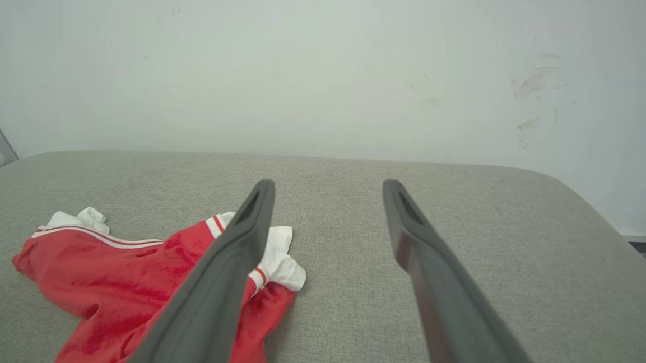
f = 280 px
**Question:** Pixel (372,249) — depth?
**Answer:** approx. 31.0 centimetres

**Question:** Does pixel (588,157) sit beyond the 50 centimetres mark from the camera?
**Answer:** yes

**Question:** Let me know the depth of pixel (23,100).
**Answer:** approx. 70.9 centimetres

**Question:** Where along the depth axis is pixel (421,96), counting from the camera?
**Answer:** approx. 58.5 centimetres

